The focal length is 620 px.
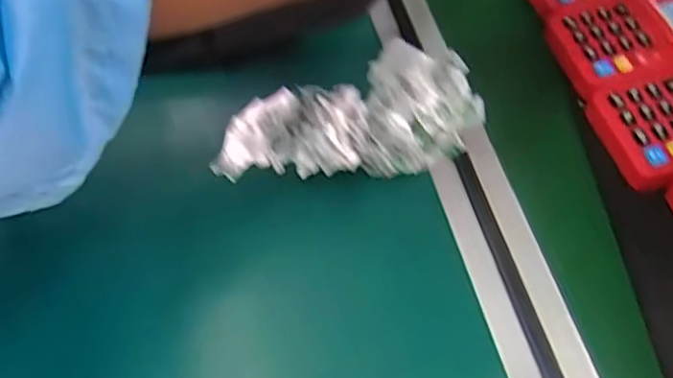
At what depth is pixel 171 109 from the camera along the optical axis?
0.40 m

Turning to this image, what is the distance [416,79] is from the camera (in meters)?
0.33

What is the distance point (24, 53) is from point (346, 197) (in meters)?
0.25

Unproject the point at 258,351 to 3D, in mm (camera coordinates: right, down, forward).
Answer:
(-57, 119, 453)

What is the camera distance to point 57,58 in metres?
0.22

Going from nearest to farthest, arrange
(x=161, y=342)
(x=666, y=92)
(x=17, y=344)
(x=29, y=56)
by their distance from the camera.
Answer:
(x=29, y=56) → (x=666, y=92) → (x=17, y=344) → (x=161, y=342)

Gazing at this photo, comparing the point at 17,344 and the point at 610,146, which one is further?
the point at 17,344

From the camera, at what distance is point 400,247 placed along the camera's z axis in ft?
1.48

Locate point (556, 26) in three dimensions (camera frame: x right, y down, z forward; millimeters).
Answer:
(133, -98, 373)

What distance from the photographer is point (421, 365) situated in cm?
47.5

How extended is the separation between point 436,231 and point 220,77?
7.34 inches

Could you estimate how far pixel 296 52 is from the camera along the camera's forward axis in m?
0.39

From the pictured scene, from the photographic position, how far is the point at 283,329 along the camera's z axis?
0.45 m

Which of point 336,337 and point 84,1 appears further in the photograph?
point 336,337

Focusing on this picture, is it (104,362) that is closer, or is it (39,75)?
(39,75)

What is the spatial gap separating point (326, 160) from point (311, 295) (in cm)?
15.8

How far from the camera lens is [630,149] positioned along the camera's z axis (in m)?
0.32

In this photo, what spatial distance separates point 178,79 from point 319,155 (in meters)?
0.12

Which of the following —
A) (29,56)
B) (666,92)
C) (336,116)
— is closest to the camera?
(29,56)

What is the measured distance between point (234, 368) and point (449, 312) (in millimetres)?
166

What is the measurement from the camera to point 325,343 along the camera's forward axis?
0.46 m

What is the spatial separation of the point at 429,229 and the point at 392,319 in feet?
0.25

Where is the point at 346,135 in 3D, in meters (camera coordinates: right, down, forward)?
(0.005, -0.027, 0.311)
